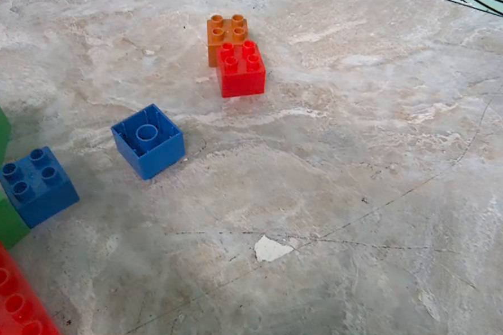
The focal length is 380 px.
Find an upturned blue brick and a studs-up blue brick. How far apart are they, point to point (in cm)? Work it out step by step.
Upturned blue brick: at (147, 142), depth ≈ 23.0 cm
Studs-up blue brick: at (37, 186), depth ≈ 21.2 cm
Difference in the image plane ≈ 6.3 cm
Depth difference = 23.0 - 21.2 = 1.8 cm
Total distance = sqrt(difference in the image plane^2 + depth difference^2) = sqrt(6.3^2 + 1.8^2) = 6.6 cm
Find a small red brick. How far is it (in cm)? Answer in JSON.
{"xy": [239, 69], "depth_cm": 27.2}
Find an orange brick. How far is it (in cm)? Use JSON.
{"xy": [227, 30], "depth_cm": 30.3}
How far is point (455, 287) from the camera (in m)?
0.203
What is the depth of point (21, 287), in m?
0.180
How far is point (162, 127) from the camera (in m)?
0.238
